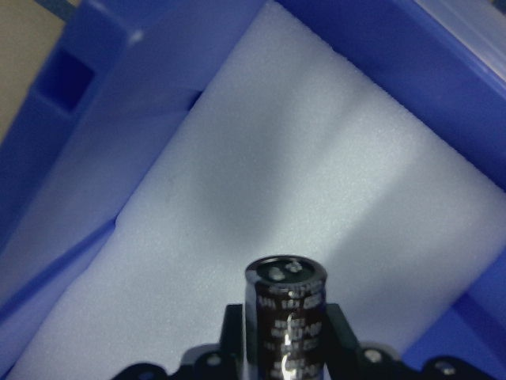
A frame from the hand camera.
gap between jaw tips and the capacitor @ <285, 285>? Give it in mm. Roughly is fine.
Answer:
39mm
